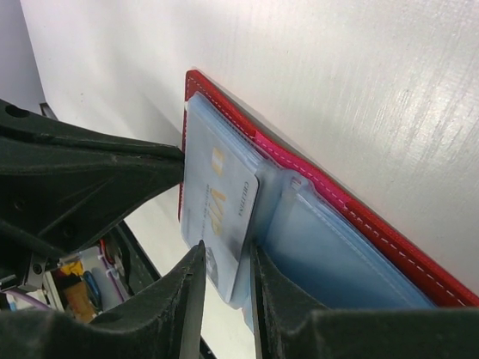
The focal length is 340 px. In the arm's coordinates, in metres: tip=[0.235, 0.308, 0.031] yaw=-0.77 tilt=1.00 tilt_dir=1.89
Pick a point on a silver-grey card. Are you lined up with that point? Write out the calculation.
Silver-grey card: at (218, 197)
Going straight down, the gripper lands at: (234, 249)
Error right in the picture ≈ -0.012 m
Error up in the picture ≈ 0.020 m
Picture right, in the arm's axes = (cos(yaw), sin(yaw)) = (cos(-0.77), sin(-0.77)) = (0.718, -0.696)
Picture up, in the arm's axes = (-sin(yaw), cos(yaw)) = (0.696, 0.718)
Move = error right · picture right + error up · picture up = -0.012 · (0.718, -0.696) + 0.020 · (0.696, 0.718) = (0.005, 0.023) m
New position = tip + move = (0.235, 0.308) + (0.005, 0.023) = (0.240, 0.331) m
Distance to move = √(0.005² + 0.023²) = 0.024 m
Lined up (within 0.02 m)? 0.024 ≥ 0.02, so no
